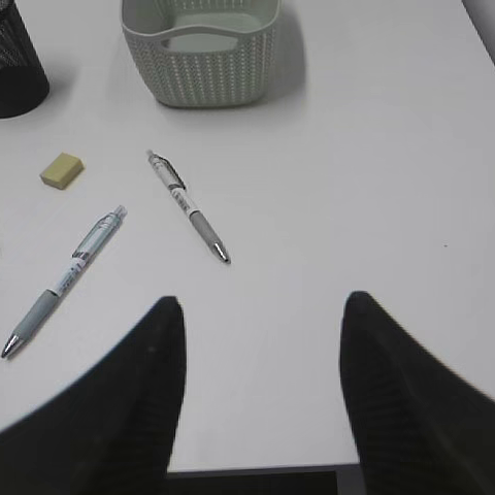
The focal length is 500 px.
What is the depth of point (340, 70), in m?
0.551
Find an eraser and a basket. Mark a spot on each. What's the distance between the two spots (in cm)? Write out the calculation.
Eraser: at (63, 170), depth ≈ 45.1 cm
Basket: at (202, 54), depth ≈ 45.3 cm
Gap across the image ≈ 16.1 cm
Depth gap = 45.3 - 45.1 = 0.2 cm
Total distance = √(gap across the image² + depth gap²) = √(16.1² + 0.2²) = 16.1 cm
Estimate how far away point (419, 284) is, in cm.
38.7
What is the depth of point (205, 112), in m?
0.512
